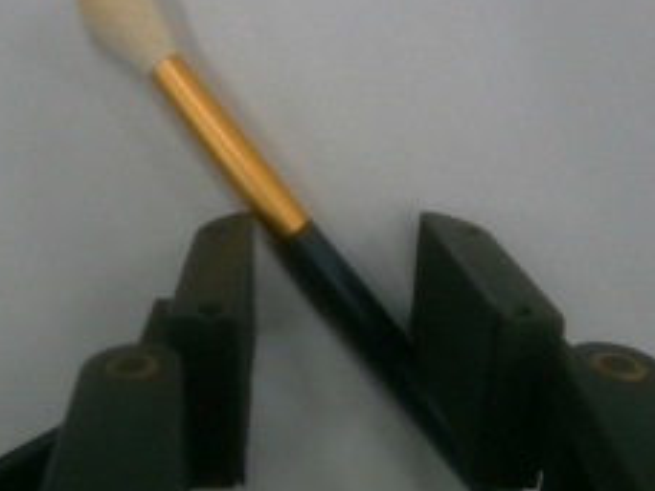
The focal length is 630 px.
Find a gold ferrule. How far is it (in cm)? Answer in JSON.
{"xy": [239, 159], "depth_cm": 11.1}
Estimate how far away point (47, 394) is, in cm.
11.5
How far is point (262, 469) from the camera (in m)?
0.115
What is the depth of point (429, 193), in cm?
11.3
